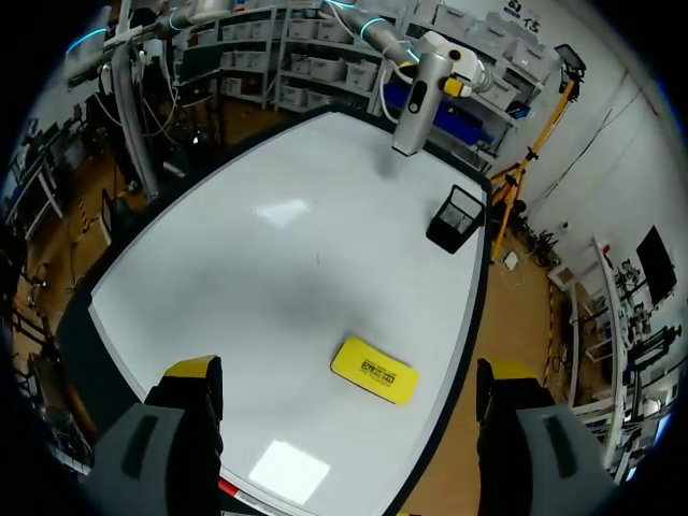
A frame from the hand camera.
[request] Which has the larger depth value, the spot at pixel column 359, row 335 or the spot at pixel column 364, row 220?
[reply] The spot at pixel column 364, row 220
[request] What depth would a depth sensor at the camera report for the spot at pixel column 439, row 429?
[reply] Roughly 24.2 centimetres
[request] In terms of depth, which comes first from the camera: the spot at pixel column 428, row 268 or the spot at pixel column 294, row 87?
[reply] The spot at pixel column 428, row 268
